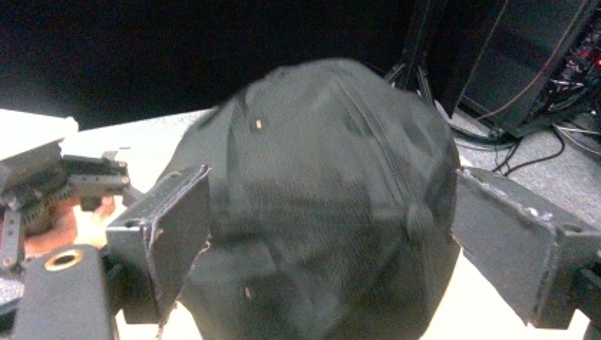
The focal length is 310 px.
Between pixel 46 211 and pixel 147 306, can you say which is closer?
pixel 147 306

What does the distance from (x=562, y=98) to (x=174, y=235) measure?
6.412 ft

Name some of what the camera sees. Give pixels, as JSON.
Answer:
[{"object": "cap", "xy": [319, 205]}]

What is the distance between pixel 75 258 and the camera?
6.1 cm

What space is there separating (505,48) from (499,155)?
0.481 meters

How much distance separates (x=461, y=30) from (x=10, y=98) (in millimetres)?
1662

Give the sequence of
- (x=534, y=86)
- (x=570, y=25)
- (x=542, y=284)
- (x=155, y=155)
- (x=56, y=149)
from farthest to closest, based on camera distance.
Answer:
(x=534, y=86) > (x=570, y=25) > (x=155, y=155) > (x=56, y=149) > (x=542, y=284)

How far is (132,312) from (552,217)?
9.2 cm

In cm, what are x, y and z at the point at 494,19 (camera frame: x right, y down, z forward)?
(70.9, -55.2, 113.3)

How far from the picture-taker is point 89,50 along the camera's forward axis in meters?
1.012

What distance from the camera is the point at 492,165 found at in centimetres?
142.2

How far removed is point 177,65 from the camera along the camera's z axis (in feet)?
3.811

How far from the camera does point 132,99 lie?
1.184m

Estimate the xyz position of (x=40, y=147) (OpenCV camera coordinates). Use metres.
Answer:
(-0.206, -0.018, 0.245)

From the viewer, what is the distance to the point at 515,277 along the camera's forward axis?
72 millimetres

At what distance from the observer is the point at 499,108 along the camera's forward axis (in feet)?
4.731

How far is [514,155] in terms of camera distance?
1477mm

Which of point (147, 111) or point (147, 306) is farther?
point (147, 111)
